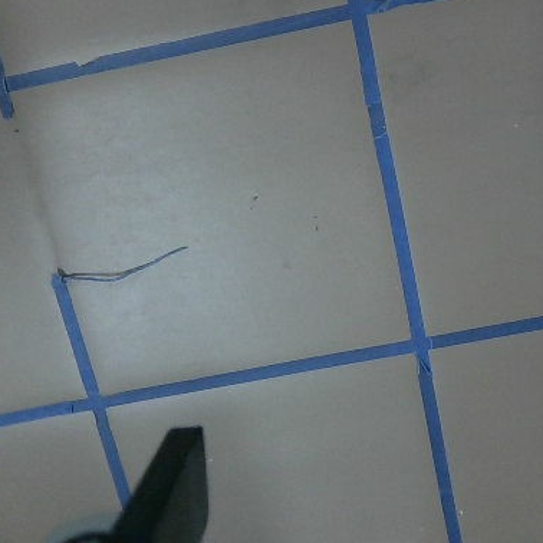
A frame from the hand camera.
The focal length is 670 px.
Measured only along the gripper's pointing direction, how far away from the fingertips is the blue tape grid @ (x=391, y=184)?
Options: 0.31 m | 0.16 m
0.31 m
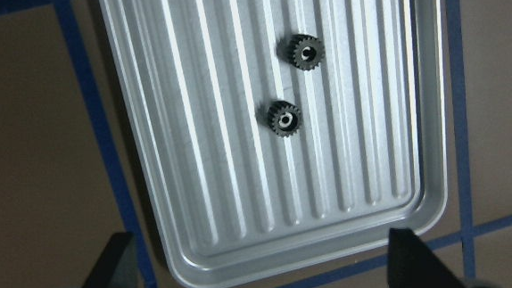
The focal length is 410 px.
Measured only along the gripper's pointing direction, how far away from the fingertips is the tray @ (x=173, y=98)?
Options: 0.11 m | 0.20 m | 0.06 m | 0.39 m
0.11 m
